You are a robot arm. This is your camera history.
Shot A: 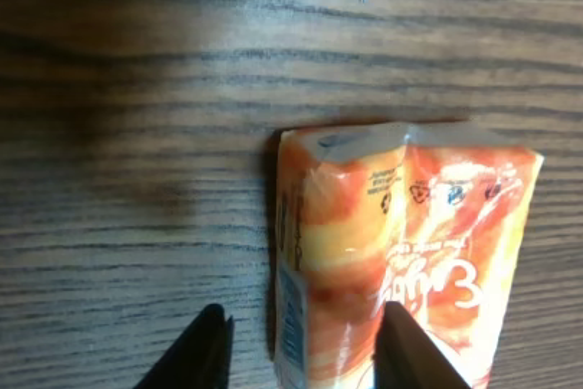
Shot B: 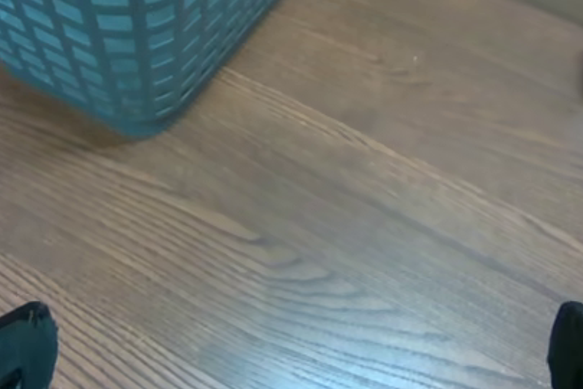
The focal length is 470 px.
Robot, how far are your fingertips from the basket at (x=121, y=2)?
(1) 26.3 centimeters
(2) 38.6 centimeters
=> 1
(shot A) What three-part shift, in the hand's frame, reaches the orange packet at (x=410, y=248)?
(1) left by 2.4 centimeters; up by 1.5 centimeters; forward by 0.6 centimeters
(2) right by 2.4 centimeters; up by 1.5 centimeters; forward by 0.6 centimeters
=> 2
